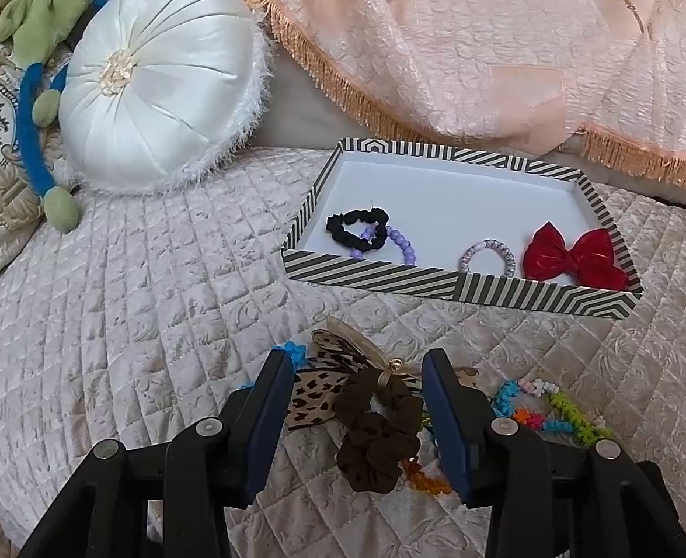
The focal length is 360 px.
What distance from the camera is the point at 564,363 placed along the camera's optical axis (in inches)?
9.58

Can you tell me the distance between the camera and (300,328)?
0.287 metres

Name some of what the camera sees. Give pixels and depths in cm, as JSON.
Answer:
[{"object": "brown scrunchie", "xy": [379, 435], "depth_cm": 19.4}, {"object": "quilted bed", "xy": [125, 318], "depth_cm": 29.8}, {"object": "striped box", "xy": [452, 283], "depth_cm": 27.8}, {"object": "black scrunchie", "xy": [356, 228], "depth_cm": 36.7}, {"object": "red bow", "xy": [575, 257], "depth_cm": 29.2}]

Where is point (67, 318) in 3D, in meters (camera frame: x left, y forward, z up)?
(0.294, 0.298, -0.044)

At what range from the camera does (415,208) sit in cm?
38.8

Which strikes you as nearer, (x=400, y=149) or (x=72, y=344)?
(x=72, y=344)

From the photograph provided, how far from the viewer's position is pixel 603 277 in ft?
0.888

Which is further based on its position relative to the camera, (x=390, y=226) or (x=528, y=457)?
(x=390, y=226)

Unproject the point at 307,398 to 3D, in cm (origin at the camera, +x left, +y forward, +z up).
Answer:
(2.5, 23.6, -8.2)

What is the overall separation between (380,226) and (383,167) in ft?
0.500

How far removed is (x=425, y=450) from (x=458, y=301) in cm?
13.4

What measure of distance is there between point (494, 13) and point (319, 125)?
0.328 metres

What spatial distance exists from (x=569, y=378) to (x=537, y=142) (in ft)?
1.078

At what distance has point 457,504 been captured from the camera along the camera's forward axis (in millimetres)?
178

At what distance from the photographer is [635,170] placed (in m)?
0.387

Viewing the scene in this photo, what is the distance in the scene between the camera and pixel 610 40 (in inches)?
11.84

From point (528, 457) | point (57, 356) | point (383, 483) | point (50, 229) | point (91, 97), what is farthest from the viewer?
point (50, 229)

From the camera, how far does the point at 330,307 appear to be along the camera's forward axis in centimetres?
30.1
